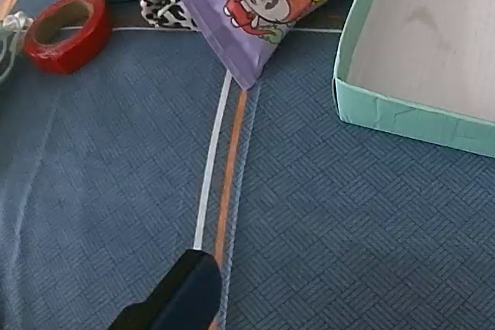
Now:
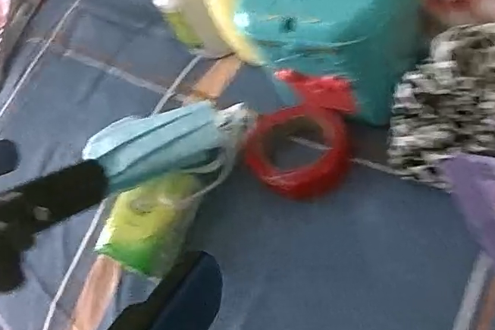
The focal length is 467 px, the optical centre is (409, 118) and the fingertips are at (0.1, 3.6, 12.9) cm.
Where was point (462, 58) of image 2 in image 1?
out of view
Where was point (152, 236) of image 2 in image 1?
out of view
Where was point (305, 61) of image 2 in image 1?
out of view
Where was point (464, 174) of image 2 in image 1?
out of view
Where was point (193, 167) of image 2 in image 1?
out of view
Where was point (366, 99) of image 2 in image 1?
out of view
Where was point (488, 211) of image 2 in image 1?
[218, 19]
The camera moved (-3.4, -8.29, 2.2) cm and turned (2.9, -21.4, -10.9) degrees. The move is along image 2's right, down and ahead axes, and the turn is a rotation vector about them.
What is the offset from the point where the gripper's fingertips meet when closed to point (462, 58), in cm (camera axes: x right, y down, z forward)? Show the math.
Match in image 1: out of view, so can't triangulate
Depth by eye ≈ 19.2 cm
Right of the camera = (x - centre x) * depth / focal length = (462 - 409) * 19.2 / 467 = 2.2 cm
Down from the camera = (y - centre y) * depth / focal length = (58 - 118) * 19.2 / 467 = -2.5 cm
From the fingertips = (right, down, depth) - fingertips = (2.2, -2.5, 19.2) - (0.1, 3.6, 12.9) = (2.1, -6.1, 6.3) cm
Between the fingers? no
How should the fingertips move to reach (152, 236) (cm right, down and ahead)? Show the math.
Match in image 1: out of view, so can't triangulate
Depth by eye ≈ 21.5 cm
Right of the camera ≈ -13.6 cm
Down from the camera ≈ 6.2 cm
From the fingertips = (right, down, depth) - fingertips = (-13.6, 6.2, 21.5) - (0.1, 3.6, 12.9) = (-13.7, 2.6, 8.6) cm
Between the fingers? no
